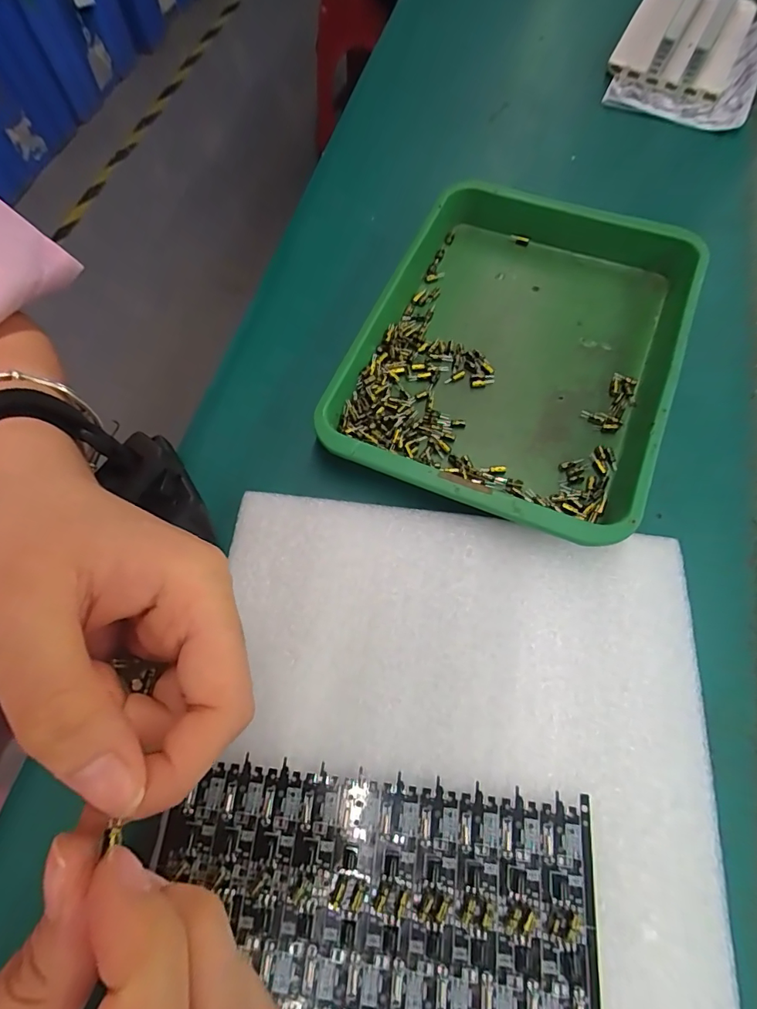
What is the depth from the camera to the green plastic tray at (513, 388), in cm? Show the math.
Edges: (325, 388), (651, 479)
True size across the view ≈ 19.4 cm
Apparent size = √((651 - 325)² + (479 - 388)²) = 338 px
Focal length ≈ 460 px
Depth = focal length × true size / apparent size = 460 × 19.4 / 338 = 26.4 cm
